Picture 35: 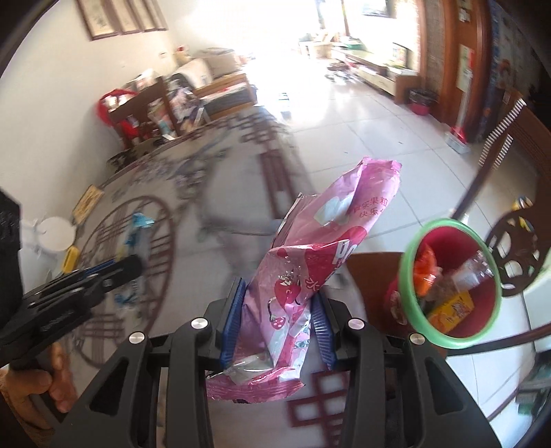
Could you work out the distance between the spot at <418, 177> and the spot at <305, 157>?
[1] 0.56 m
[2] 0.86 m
2
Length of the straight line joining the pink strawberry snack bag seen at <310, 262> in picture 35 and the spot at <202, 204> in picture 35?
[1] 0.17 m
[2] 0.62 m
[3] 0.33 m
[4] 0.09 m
3
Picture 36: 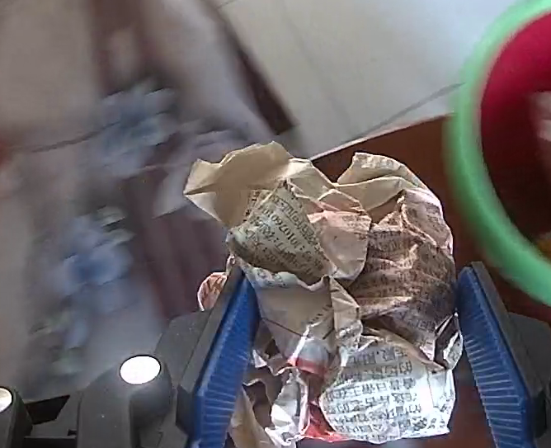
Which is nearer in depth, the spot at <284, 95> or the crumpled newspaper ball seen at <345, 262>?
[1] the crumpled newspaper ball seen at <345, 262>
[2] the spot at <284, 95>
1
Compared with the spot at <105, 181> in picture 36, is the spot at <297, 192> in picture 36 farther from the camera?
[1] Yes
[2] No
2
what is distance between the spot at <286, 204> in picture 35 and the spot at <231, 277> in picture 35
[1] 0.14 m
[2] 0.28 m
1
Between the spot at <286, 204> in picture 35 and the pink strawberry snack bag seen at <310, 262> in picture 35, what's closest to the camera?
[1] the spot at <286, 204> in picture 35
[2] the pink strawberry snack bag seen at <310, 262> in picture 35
2
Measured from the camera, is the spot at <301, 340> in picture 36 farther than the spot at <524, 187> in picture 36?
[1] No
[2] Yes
1
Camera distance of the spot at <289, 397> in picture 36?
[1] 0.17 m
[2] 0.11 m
2
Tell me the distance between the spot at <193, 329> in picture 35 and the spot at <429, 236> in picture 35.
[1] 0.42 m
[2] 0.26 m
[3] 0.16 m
1
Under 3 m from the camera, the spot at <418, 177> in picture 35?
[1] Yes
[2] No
1
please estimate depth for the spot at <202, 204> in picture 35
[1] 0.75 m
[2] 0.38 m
2
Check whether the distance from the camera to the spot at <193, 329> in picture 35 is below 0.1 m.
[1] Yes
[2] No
1
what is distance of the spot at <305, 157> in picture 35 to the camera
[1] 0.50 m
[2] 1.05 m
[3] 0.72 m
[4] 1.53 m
4
